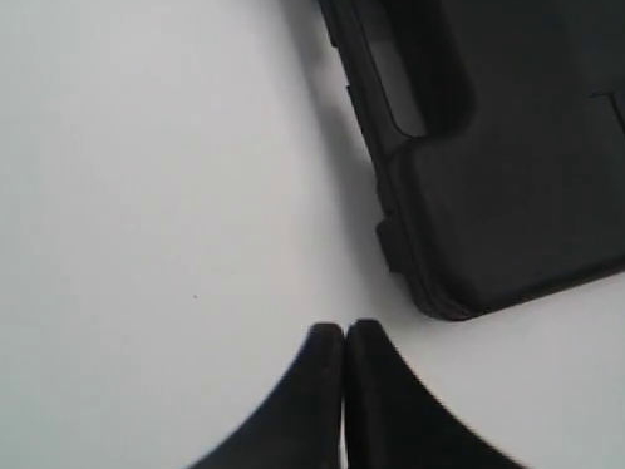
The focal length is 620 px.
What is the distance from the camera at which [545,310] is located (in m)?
0.33

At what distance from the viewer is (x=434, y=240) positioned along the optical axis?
0.876ft

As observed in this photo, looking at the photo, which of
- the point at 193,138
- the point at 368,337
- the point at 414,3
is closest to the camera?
the point at 368,337

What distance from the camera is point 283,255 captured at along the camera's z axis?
320mm

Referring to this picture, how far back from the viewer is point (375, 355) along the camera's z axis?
0.10m

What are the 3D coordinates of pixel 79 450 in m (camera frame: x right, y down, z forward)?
(-0.108, 0.101, 0.298)

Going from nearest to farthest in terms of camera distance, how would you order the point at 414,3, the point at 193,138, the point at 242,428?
the point at 242,428 → the point at 414,3 → the point at 193,138

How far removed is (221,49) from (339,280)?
0.14 metres

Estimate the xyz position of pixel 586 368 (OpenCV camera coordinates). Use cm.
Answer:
(14.5, 7.1, 32.4)

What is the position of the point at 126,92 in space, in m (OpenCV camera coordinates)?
(-0.096, -0.074, 0.326)

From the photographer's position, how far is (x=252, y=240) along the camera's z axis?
12.58 inches

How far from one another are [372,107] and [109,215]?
141 millimetres

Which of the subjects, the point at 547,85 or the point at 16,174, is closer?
the point at 547,85

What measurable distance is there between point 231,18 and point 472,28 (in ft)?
0.43

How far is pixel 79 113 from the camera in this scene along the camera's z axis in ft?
1.06

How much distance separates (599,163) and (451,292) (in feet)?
0.31

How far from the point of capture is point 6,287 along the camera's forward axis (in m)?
0.30

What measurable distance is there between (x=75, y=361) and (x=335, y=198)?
0.492ft

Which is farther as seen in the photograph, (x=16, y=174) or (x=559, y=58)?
(x=16, y=174)

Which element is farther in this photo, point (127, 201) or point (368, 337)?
point (127, 201)

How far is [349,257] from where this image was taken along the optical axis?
1.058 feet

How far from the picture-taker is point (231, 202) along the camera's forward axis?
322 millimetres

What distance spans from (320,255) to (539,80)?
136mm
